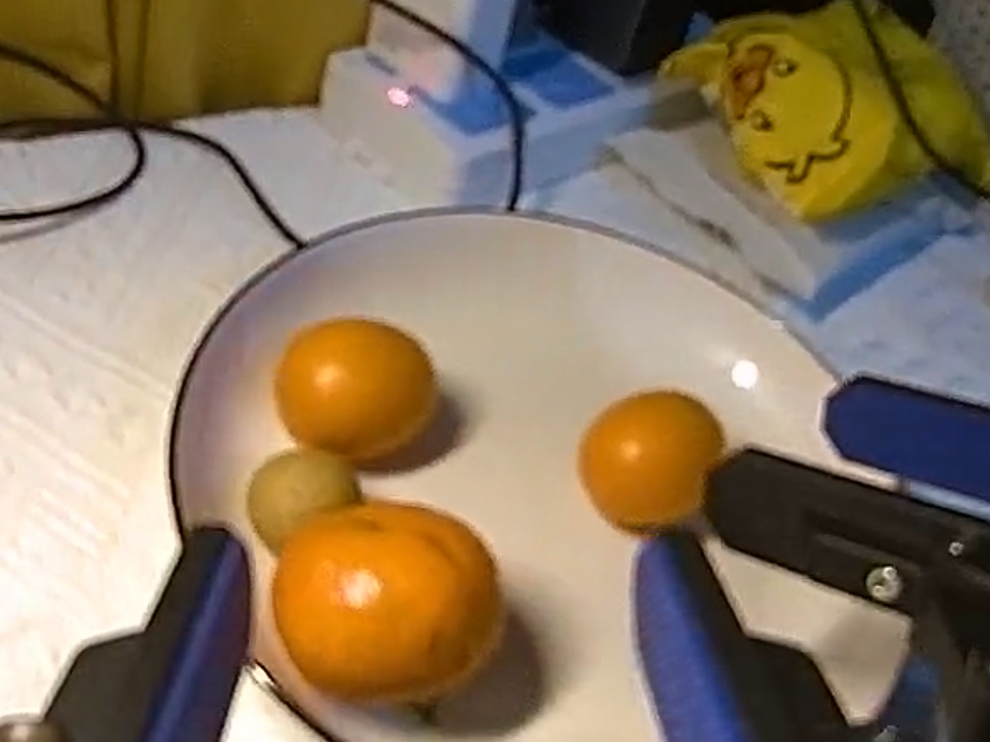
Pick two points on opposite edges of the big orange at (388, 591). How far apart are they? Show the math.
Real size ~ 3.8 cm
Edges: (388, 502), (388, 706)
Size in the image = 706 - 502 = 204 px
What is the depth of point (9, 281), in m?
0.27
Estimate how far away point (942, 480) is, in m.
0.18
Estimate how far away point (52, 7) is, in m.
0.30
